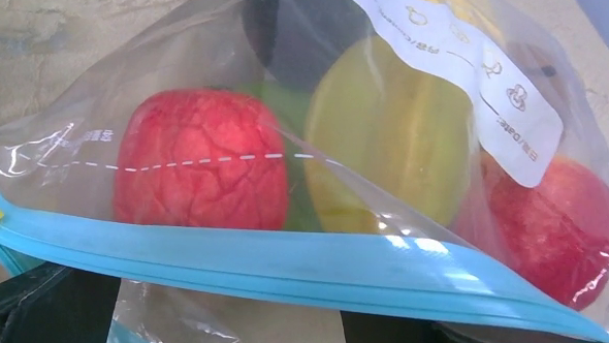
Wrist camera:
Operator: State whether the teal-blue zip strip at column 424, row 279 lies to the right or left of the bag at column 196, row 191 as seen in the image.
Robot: right
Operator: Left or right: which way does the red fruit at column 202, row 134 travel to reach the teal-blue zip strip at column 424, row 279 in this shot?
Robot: right
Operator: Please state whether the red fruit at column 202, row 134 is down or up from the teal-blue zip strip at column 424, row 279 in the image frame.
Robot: up
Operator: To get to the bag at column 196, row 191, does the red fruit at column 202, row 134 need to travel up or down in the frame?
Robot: down
